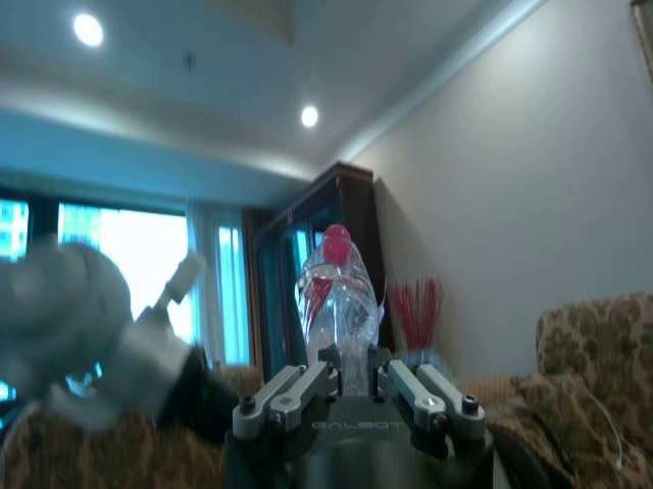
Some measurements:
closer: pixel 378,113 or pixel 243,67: pixel 243,67
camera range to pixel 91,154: 2.5 m
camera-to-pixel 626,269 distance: 1.6 m
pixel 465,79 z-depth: 2.3 m
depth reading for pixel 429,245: 2.5 m
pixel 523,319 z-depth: 2.0 m
